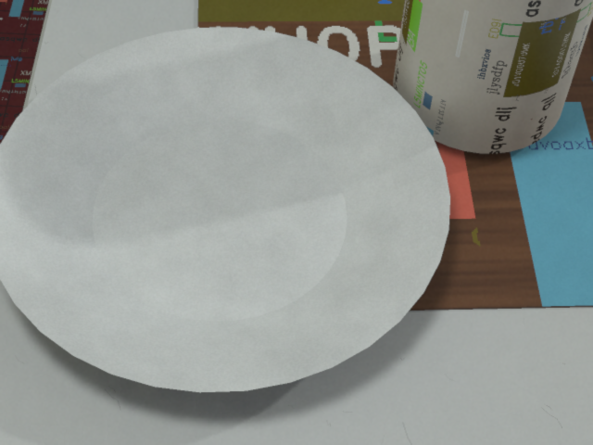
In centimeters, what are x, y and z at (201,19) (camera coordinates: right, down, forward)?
(-4.3, -9.2, 50.7)

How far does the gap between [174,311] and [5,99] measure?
1.419 metres

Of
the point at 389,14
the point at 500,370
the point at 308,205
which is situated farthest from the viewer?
the point at 389,14

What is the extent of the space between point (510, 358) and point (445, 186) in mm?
69

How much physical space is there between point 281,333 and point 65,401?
0.079m

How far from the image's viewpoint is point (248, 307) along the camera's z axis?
1.344 feet

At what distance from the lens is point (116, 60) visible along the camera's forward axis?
463mm

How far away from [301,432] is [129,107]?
6.20 inches

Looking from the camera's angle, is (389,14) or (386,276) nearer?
(386,276)

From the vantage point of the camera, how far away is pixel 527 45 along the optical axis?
1.341 ft

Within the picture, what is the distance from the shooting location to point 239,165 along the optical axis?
45.0cm

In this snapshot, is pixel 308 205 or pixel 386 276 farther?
pixel 308 205

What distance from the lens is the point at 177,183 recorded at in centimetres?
44.4

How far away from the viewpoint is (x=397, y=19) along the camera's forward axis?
0.511 m

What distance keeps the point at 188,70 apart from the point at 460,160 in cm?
12.0

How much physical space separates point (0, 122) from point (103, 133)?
4.352 feet

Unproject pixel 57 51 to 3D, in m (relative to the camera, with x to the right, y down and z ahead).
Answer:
(-0.105, -0.076, 0.493)

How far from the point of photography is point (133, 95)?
461 mm

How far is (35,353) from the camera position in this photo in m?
0.401

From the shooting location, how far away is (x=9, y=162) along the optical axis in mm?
428

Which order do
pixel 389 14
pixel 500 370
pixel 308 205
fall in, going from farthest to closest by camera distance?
pixel 389 14, pixel 308 205, pixel 500 370

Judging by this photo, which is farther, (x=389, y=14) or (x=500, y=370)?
(x=389, y=14)

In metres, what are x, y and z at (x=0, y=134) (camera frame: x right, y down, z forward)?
(-0.452, -0.134, 1.703)
